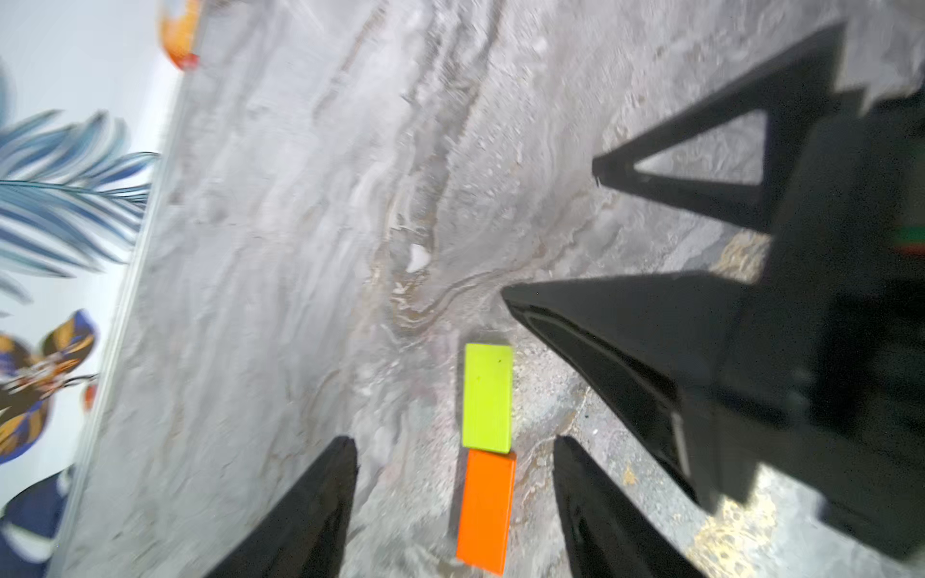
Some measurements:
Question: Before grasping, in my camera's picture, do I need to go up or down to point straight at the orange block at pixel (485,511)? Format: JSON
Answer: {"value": "down"}

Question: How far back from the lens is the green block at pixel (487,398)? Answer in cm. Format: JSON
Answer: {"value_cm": 20.0}

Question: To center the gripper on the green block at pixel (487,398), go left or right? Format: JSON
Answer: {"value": "right"}

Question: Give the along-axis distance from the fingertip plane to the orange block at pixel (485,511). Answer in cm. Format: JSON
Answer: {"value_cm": 5.0}

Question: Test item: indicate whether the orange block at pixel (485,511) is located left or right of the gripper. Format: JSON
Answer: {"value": "right"}

